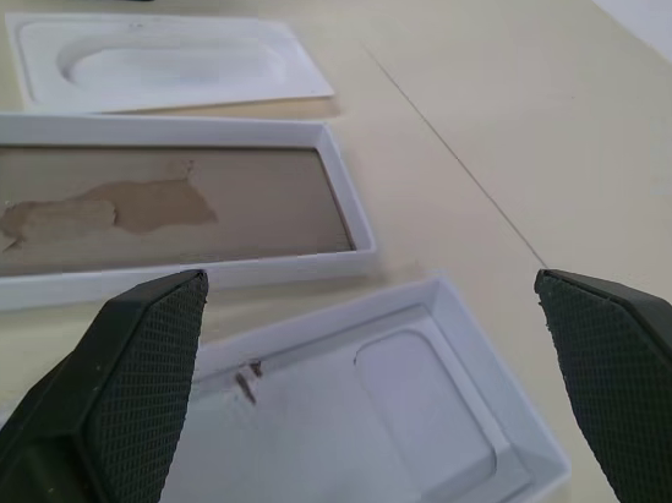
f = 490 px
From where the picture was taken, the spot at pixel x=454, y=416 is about 20.6 cm away.
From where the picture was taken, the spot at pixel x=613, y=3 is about 62.0 cm away.
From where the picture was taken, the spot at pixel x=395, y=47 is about 40.3 cm away.
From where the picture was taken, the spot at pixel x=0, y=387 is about 17.1 cm away.
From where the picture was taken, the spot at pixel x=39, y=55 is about 28.6 cm away.
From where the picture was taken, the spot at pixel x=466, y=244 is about 28.0 cm away.
